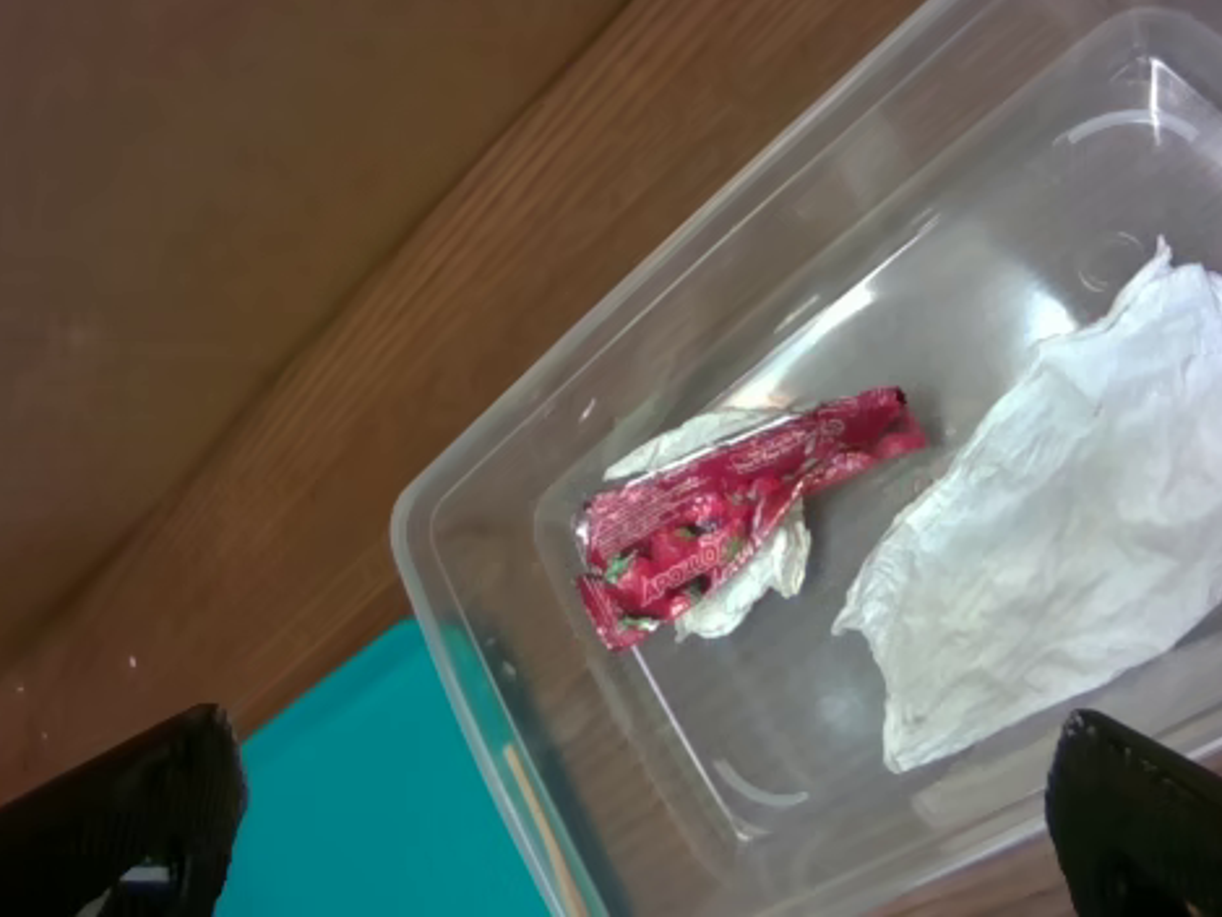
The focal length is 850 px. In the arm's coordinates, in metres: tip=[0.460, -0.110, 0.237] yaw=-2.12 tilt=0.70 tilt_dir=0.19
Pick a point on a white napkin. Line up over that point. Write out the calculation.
White napkin: pixel (1179, 425)
Spot straight below the gripper: (969, 587)
Gap right in the image ~ 0.064 m
Gap up in the image ~ 0.053 m
Image right, in the arm's axes = (cos(yaw), sin(yaw)) = (cos(-2.12), sin(-2.12)) = (-0.522, -0.853)
Image up, in the arm's axes = (-sin(yaw), cos(yaw)) = (0.853, -0.522)
Move = gap right * image right + gap up * image up = 0.064 * (-0.522, -0.853) + 0.053 * (0.853, -0.522) = (0.012, -0.082) m
Goal = tip + move = (0.460, -0.110) + (0.012, -0.082) = (0.472, -0.192) m
Distance to move = sqrt(0.012**2 + (-0.082)**2) = 0.083 m
Lined up already (within 0.02 m)? 0.083 >= 0.02, so no
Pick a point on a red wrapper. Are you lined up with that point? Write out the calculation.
Red wrapper: pixel (676, 527)
Spot straight below the gripper: (969, 587)
Gap right in the image ~ -0.099 m
Gap up in the image ~ 0.019 m
Image right, in the arm's axes = (cos(yaw), sin(yaw)) = (cos(-2.12), sin(-2.12)) = (-0.522, -0.853)
Image up, in the arm's axes = (-sin(yaw), cos(yaw)) = (0.853, -0.522)
Move = gap right * image right + gap up * image up = -0.099 * (-0.522, -0.853) + 0.019 * (0.853, -0.522) = (0.068, 0.075) m
Goal = tip + move = (0.460, -0.110) + (0.068, 0.075) = (0.528, -0.035) m
Distance to move = sqrt(0.068**2 + 0.075**2) = 0.101 m
Lined up (within 0.02 m)? 0.101 >= 0.02, so no
